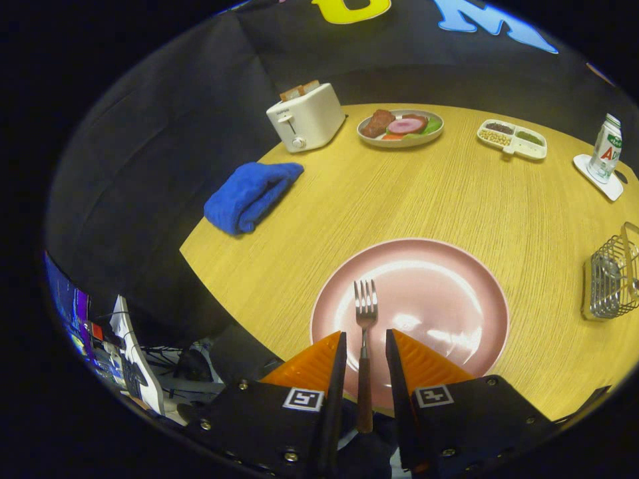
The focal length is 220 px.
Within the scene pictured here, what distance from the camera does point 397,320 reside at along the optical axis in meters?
0.204

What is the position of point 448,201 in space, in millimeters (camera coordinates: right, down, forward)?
(185, -67, 273)

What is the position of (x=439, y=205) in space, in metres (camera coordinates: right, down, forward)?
(0.169, -0.058, 0.275)

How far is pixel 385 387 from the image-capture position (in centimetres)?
16.2

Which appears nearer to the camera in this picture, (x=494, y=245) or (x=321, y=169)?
(x=494, y=245)

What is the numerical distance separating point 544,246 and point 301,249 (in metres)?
0.347

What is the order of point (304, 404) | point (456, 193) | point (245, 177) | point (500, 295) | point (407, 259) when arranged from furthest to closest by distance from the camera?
point (245, 177)
point (456, 193)
point (407, 259)
point (500, 295)
point (304, 404)

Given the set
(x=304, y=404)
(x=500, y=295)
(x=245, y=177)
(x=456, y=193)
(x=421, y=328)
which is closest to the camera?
(x=304, y=404)

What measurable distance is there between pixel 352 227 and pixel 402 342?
22.2 cm

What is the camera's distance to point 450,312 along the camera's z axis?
0.182 metres

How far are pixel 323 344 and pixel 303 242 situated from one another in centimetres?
22.5

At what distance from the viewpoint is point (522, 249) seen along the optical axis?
0.181m

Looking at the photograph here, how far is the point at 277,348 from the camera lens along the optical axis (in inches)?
9.68

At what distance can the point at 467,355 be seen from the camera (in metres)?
0.147

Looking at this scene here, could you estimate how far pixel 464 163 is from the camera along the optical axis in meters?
0.307

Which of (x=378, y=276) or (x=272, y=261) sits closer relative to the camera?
(x=378, y=276)

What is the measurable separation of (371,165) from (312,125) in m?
0.193

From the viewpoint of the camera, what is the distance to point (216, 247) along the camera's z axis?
42.8 cm

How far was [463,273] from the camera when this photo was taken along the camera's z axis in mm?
191

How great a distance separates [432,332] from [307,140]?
0.509 metres

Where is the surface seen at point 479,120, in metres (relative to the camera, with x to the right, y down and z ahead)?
(0.403, -0.386, 0.386)

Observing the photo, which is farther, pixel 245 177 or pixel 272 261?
pixel 245 177

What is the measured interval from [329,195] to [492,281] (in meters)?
0.298
